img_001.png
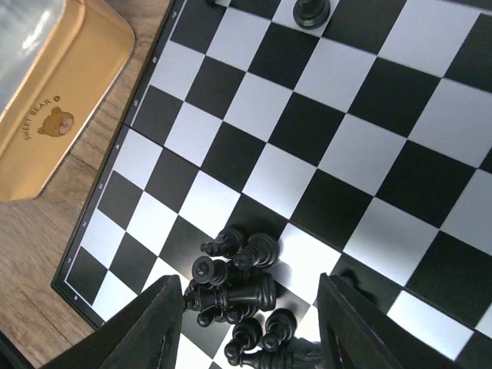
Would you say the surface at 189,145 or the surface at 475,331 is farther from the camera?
surface at 189,145
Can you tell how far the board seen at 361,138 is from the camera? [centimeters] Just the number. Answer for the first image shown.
15.0
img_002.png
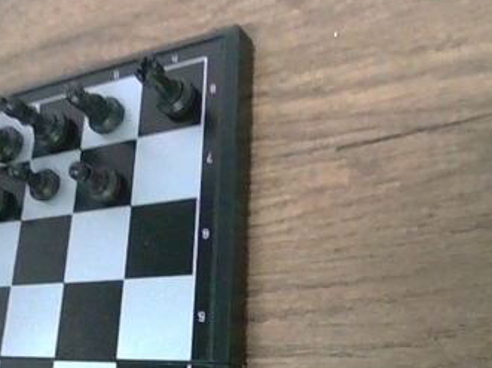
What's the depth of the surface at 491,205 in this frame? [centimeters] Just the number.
20.1
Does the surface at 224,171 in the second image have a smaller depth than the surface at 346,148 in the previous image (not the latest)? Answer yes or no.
No.
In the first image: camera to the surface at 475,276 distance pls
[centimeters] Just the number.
13.1
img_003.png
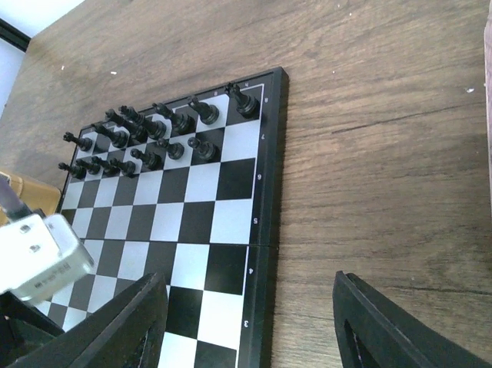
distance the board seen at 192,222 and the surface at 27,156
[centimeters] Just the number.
40.8
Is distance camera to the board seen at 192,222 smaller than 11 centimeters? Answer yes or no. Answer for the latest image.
No.
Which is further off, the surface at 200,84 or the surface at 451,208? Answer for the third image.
surface at 200,84
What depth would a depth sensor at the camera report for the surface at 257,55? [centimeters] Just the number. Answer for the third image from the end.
17.3
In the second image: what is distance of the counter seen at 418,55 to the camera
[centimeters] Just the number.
23.1
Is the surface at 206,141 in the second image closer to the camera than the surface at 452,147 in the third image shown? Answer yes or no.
No.
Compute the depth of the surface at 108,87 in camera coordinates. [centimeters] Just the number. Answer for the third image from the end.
23.5
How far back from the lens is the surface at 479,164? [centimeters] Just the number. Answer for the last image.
16.1
